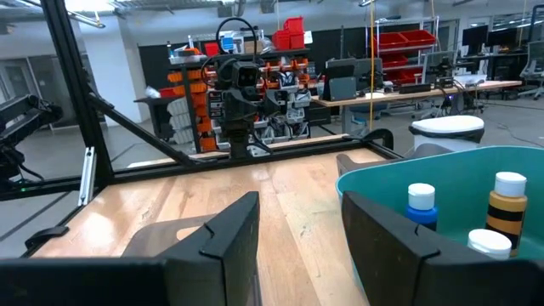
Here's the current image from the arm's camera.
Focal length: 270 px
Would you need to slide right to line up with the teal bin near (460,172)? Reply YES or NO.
YES.
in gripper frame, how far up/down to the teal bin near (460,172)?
Down by 91 mm.
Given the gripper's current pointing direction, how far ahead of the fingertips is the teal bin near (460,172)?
228 mm.
